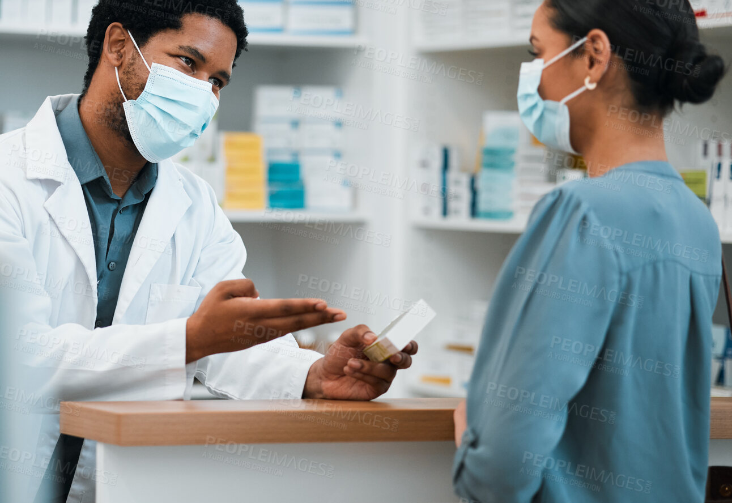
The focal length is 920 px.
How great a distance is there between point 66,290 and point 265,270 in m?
1.94

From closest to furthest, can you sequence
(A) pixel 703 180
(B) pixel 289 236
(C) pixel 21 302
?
(C) pixel 21 302
(A) pixel 703 180
(B) pixel 289 236

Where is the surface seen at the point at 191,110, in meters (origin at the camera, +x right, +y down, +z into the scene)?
(-0.35, -0.29, 1.86)

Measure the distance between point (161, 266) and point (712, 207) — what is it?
1398mm

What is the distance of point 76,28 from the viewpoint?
9.14 feet

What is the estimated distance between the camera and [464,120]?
3166 mm

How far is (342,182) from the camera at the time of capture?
316cm

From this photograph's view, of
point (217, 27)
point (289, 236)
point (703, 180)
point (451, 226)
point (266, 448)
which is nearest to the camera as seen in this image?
point (266, 448)

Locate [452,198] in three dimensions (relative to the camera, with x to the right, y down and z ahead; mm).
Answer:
(281, -173, 3031)

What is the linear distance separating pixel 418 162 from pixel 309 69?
2.22ft

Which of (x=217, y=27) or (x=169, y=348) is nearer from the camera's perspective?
(x=169, y=348)

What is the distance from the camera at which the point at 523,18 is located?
113 inches

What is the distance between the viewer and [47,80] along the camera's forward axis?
3.20 metres

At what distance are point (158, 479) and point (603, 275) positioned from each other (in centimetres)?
61

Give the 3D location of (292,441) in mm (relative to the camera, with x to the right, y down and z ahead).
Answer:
(-96, 246, 1194)

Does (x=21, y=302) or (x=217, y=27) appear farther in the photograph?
(x=217, y=27)

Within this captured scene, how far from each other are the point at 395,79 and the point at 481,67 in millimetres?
312

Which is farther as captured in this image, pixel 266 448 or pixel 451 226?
pixel 451 226

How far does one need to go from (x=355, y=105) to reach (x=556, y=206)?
2.22 metres

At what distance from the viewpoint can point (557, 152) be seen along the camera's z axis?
291cm

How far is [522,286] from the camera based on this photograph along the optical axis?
102cm

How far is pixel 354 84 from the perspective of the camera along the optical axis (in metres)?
3.20

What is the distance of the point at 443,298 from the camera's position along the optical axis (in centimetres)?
319
